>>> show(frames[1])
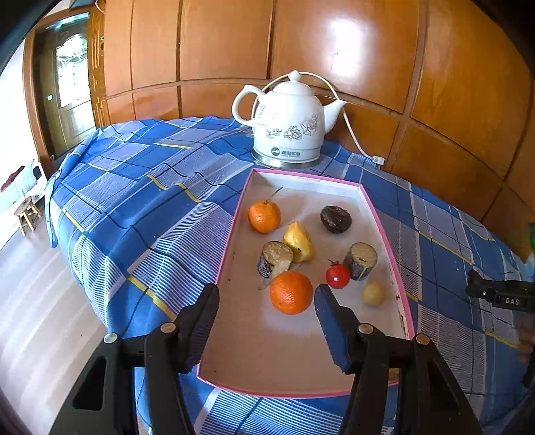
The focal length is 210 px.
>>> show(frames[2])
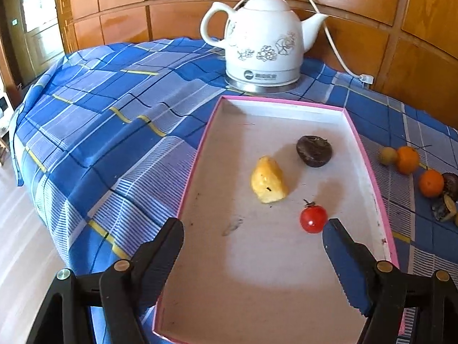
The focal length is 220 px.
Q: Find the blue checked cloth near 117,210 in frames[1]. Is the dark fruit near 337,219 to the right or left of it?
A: right
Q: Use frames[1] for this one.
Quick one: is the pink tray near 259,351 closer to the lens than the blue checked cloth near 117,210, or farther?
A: closer
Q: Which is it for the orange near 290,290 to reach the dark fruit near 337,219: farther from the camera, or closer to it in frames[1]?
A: farther
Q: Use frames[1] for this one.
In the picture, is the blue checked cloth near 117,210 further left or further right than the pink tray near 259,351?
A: left
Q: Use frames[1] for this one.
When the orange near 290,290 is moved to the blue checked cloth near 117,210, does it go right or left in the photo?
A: left
